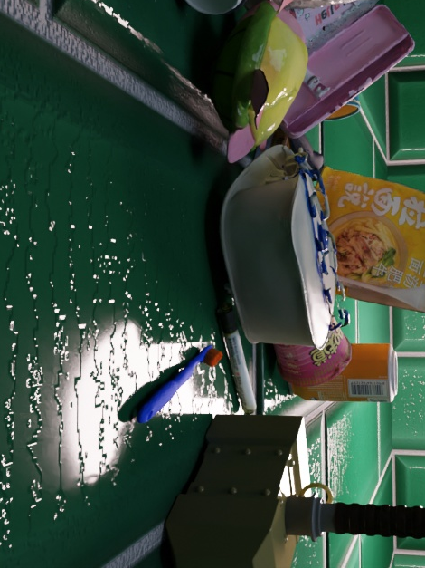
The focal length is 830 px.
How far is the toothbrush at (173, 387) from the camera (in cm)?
66.7
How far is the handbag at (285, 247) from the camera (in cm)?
85.2
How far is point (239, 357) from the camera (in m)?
0.830
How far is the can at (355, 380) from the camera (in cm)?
113.8
